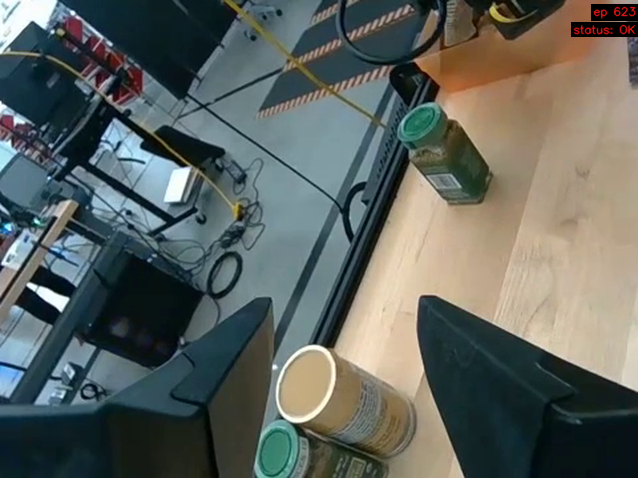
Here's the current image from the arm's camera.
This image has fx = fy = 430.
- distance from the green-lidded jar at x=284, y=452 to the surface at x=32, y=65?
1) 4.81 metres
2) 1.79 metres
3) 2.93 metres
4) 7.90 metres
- 3
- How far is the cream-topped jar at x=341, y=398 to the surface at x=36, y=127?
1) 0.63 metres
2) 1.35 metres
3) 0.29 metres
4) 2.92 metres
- 4
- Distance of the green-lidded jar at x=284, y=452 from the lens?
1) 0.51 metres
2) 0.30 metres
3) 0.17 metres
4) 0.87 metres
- 2
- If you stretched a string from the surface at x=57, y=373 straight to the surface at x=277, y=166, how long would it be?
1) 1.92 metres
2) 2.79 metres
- 1
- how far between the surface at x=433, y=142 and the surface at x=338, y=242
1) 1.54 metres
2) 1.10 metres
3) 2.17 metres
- 1
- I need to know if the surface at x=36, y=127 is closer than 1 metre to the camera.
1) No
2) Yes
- 1
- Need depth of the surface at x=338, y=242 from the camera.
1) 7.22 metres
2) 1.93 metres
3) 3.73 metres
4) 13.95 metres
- 2
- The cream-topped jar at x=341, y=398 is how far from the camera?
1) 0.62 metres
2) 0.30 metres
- 2
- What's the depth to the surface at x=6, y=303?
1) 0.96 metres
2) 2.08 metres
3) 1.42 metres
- 2
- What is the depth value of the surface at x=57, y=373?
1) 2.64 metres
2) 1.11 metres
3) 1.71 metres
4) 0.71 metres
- 1
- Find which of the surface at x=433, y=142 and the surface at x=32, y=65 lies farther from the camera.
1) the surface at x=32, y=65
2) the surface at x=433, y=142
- 1
